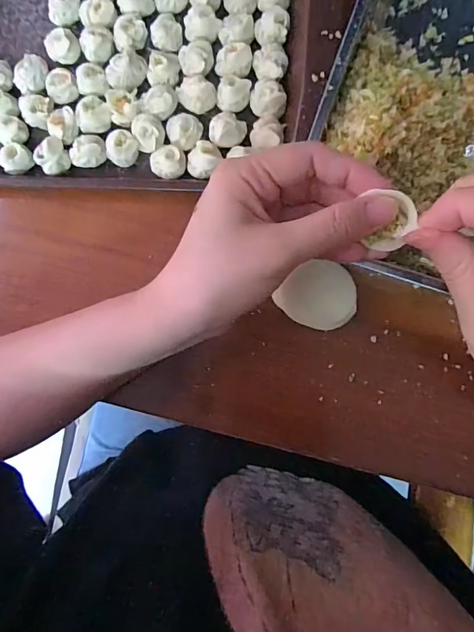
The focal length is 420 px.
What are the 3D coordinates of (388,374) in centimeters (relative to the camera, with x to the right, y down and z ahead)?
(10.0, 3.7, 30.0)

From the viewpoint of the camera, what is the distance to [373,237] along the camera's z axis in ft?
0.714

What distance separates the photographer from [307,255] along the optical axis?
20.1 cm

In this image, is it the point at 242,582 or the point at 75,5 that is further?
the point at 75,5

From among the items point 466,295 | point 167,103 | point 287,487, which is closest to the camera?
point 466,295

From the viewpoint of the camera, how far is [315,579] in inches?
10.24

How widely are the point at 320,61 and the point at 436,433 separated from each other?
258 millimetres

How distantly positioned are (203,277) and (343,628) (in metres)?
0.198

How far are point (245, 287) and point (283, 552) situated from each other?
17.0cm

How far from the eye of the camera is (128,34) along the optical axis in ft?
0.917

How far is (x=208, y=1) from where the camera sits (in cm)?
28.1

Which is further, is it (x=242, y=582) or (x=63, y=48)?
(x=63, y=48)

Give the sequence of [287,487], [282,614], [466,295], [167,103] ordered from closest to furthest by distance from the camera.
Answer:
[466,295] → [282,614] → [167,103] → [287,487]

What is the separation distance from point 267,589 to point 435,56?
0.354 meters

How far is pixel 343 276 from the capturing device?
10.99 inches

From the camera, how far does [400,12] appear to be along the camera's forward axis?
0.293 m

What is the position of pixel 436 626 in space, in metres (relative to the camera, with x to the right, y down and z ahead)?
(0.106, 0.167, 0.255)

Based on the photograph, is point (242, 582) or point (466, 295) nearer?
point (466, 295)

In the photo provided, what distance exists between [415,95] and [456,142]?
40 millimetres

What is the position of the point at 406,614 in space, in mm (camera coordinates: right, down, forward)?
(91, 162, 257)

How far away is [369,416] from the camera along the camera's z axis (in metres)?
0.301

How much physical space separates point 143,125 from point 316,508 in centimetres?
31.1

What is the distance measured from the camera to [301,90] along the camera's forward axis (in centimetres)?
27.5
